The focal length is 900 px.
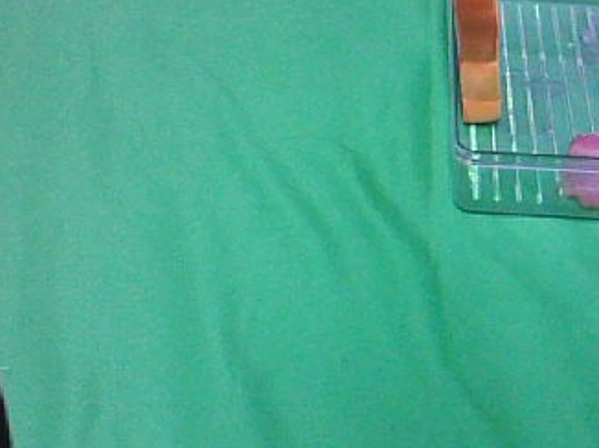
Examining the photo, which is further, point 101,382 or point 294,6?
point 294,6

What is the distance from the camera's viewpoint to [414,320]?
1.376ft

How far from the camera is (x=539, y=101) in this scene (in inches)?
19.89

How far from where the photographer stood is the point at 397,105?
50.6cm

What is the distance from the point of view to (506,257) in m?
0.440

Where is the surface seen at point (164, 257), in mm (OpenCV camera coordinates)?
(-64, 16, 444)

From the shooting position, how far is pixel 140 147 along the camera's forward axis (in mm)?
488

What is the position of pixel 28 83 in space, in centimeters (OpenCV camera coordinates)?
(-15.0, -7.9, 51.8)

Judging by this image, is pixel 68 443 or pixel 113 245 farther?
pixel 113 245

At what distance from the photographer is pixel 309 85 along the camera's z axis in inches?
20.31

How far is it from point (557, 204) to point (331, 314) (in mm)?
131

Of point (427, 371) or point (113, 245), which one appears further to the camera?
point (113, 245)

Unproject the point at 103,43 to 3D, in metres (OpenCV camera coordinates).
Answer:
(-0.114, -0.106, 0.538)

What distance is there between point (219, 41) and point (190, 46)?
0.018m

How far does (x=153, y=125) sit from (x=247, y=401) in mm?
174

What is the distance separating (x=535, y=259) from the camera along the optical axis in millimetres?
439

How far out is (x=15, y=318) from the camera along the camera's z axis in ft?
1.392

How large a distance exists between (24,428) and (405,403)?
0.159 meters

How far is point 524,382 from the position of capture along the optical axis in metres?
0.399

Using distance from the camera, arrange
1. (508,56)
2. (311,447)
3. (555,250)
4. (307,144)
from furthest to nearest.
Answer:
1. (508,56)
2. (307,144)
3. (555,250)
4. (311,447)

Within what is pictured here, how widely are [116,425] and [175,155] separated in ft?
0.500

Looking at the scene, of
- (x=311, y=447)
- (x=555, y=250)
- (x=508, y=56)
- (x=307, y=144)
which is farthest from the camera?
(x=508, y=56)

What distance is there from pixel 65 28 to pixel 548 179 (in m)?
0.296
